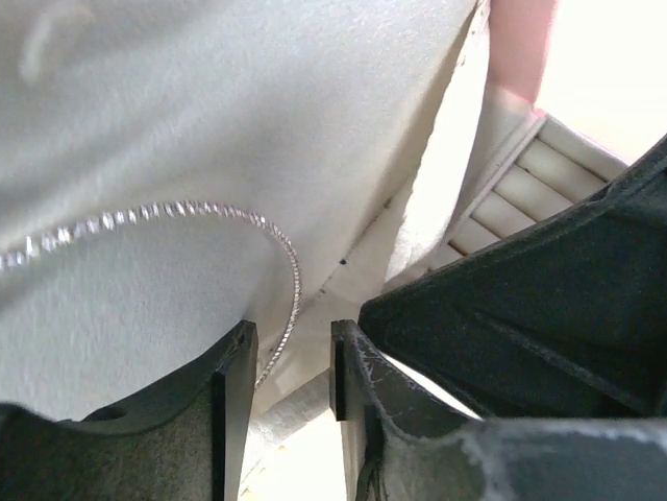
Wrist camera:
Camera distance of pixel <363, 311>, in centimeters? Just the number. 13.6
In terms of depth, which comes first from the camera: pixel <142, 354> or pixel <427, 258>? pixel <142, 354>
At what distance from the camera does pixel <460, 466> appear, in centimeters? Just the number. 4.0
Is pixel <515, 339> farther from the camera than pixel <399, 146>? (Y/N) N.
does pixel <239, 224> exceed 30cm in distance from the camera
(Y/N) N.
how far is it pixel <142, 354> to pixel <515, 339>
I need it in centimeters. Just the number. 10.2
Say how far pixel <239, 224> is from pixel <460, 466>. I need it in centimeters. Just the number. 10.6
